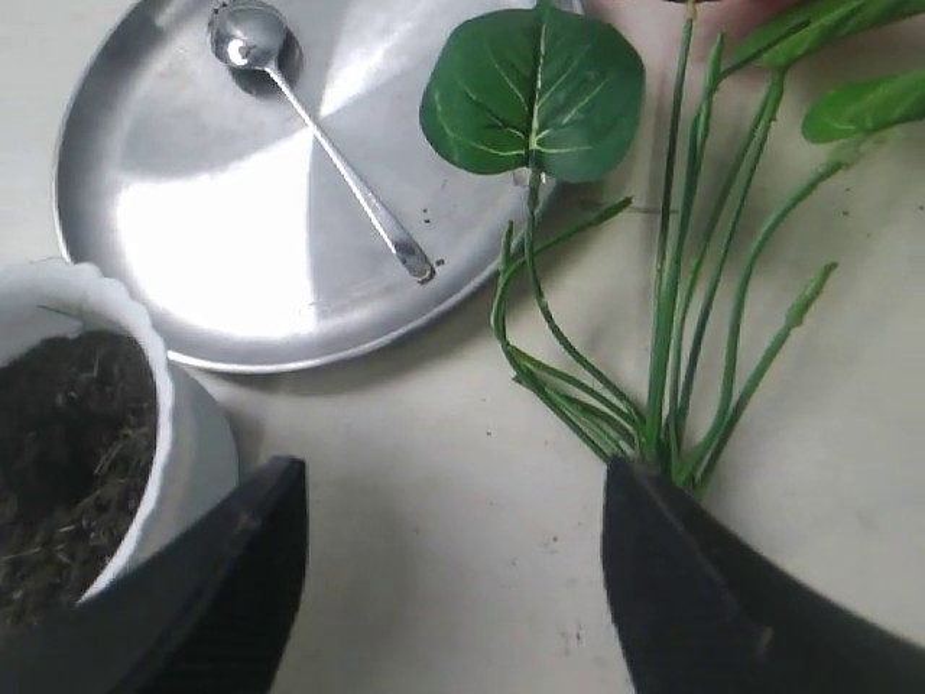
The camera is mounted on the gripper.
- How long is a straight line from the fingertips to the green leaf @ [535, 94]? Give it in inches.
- 7 inches
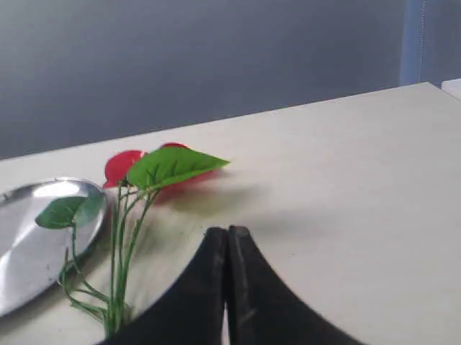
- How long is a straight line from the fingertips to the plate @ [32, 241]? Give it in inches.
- 17 inches
